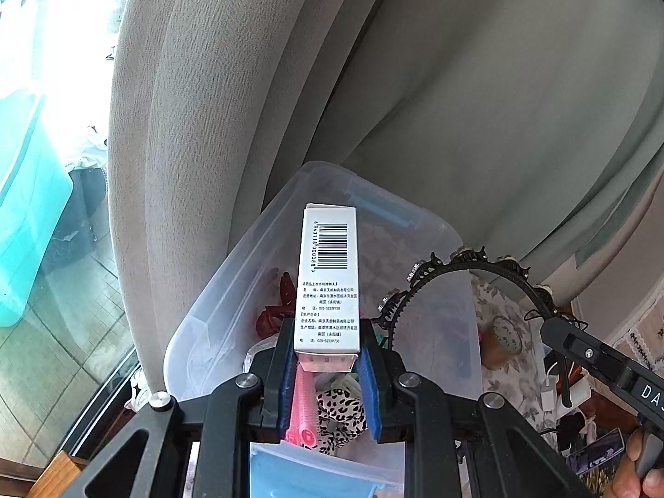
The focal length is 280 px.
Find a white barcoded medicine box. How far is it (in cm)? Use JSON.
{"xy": [325, 329], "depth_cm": 9.7}
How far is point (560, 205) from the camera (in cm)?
34.8
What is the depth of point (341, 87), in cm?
36.4
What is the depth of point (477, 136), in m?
0.35
